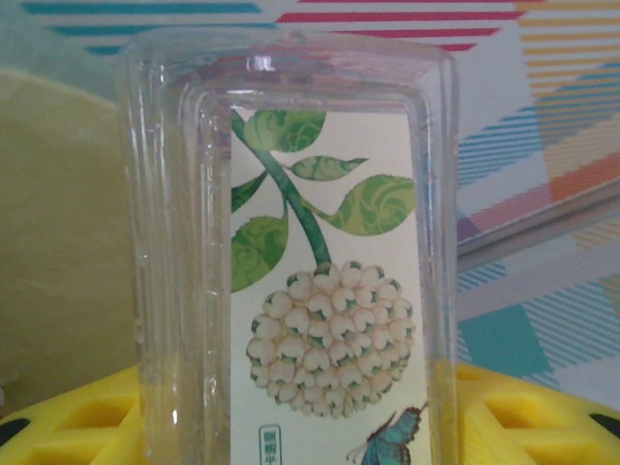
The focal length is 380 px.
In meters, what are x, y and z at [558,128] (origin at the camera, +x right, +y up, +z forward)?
(0.195, 0.081, 0.289)

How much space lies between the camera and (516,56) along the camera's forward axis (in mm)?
205

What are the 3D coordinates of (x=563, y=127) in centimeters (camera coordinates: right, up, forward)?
(19.9, 8.2, 28.9)

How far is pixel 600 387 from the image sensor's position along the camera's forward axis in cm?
43.6

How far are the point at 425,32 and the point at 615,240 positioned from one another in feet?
1.434

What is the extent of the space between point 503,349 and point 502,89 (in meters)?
0.388

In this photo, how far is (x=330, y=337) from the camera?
0.207ft

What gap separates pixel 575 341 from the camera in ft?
1.498

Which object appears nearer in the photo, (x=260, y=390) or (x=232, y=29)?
(x=260, y=390)

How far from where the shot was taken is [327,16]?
0.155 meters

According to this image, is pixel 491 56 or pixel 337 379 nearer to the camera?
pixel 337 379

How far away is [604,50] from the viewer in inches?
8.55

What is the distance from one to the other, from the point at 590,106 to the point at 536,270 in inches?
11.16

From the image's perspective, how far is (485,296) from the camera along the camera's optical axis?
0.524 meters

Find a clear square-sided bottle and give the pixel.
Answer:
(329, 271)

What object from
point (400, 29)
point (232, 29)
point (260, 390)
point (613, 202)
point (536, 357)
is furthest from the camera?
point (536, 357)

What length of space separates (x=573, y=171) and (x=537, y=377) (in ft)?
0.856

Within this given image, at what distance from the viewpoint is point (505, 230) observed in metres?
0.493
